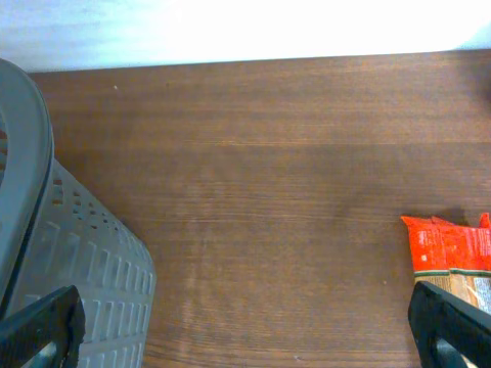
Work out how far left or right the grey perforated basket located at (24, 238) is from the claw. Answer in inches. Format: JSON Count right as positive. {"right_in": -3.7}
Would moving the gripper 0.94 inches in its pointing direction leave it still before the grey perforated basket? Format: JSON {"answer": true}
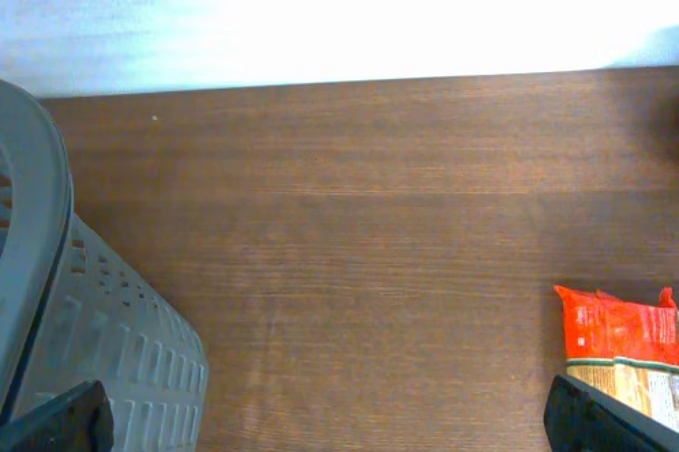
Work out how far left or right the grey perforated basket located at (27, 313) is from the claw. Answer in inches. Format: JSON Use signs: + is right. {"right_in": -3.8}
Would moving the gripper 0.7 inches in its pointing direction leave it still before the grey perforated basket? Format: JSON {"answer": true}
